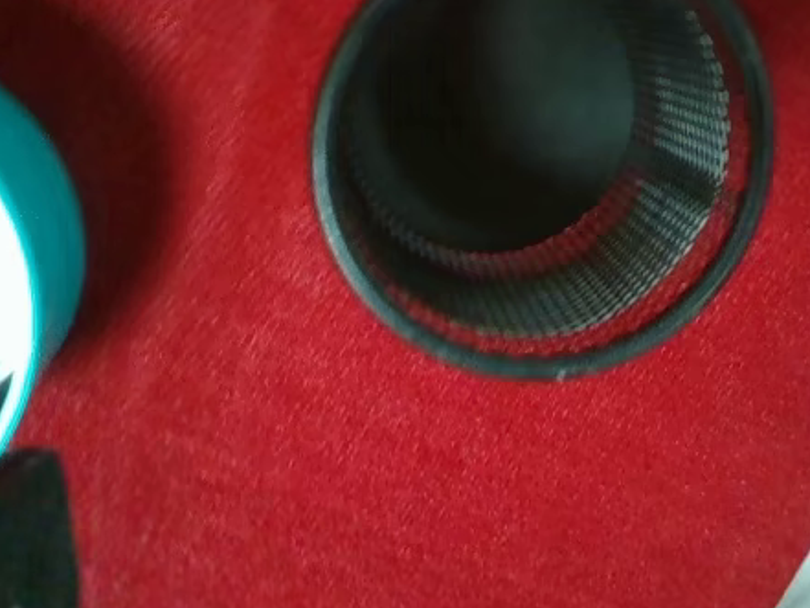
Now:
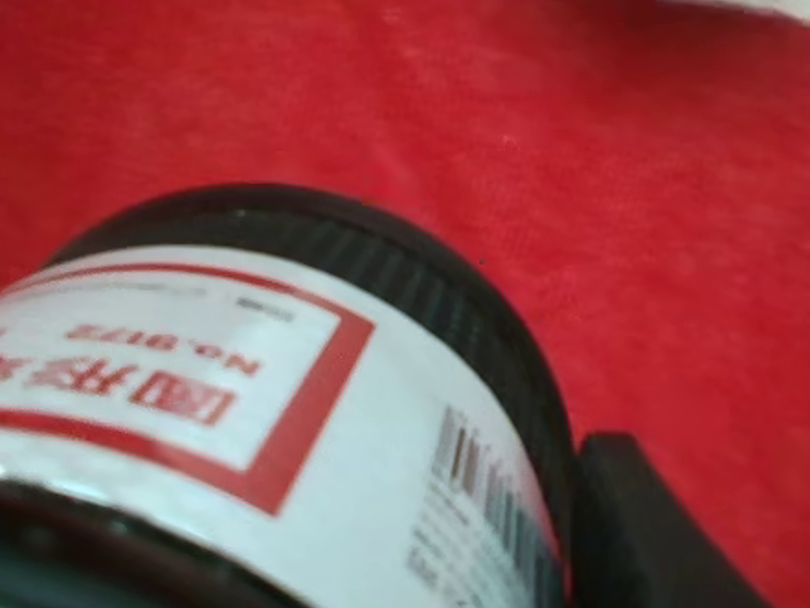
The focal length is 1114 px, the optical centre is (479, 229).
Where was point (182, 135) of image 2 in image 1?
out of view
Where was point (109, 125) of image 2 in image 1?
out of view
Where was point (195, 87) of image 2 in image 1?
out of view
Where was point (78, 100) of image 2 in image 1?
out of view
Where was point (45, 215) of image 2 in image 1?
out of view
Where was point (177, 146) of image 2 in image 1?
out of view
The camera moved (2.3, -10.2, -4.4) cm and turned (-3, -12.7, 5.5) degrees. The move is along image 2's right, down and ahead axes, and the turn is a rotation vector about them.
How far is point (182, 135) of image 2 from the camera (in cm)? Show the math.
In image 1: out of view, so can't triangulate
Estimated depth ≈ 33.1 cm
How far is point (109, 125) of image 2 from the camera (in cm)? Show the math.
In image 1: out of view, so can't triangulate
Estimated depth ≈ 33.1 cm
